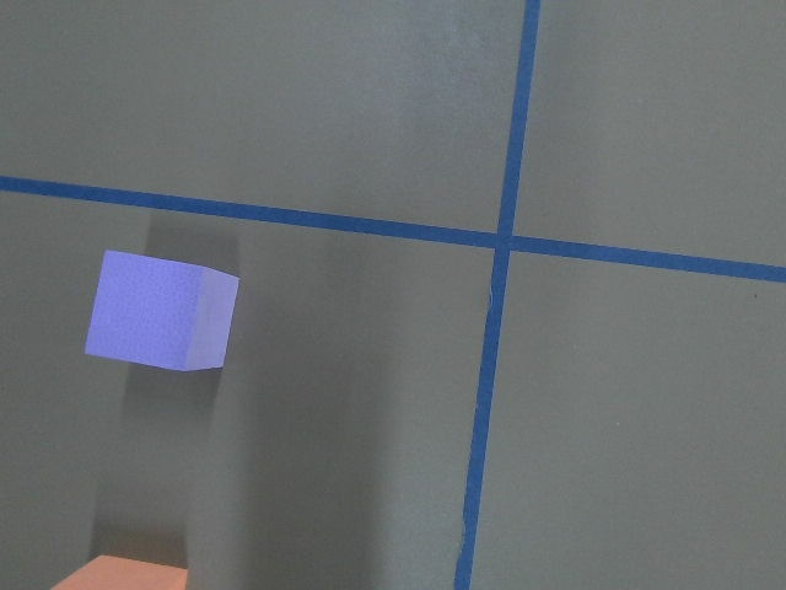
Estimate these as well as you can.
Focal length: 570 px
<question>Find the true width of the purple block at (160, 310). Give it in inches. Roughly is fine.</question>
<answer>3 inches</answer>
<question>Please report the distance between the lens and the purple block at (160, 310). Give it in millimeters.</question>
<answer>322 millimeters</answer>
